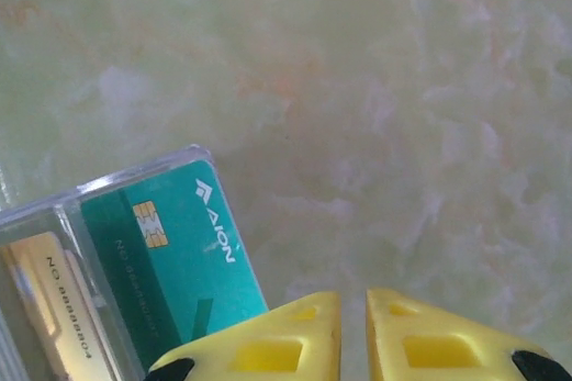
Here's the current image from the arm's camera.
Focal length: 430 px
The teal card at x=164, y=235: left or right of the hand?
left
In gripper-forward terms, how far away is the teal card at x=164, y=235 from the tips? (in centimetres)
0.7
